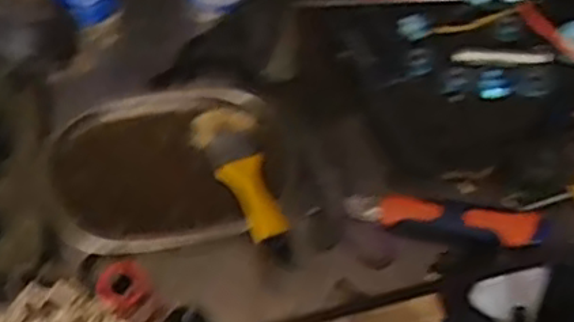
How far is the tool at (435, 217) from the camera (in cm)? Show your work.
Opposite edges: (348, 210), (545, 233)
Real size across the view ≈ 16.9 cm
Apparent size = √((545 − 348)² + (233 − 210)²) = 198 px
Focal length ≈ 770 px
Depth = focal length × real size ÷ apparent size = 770 × 16.9 ÷ 198 = 65.7 cm
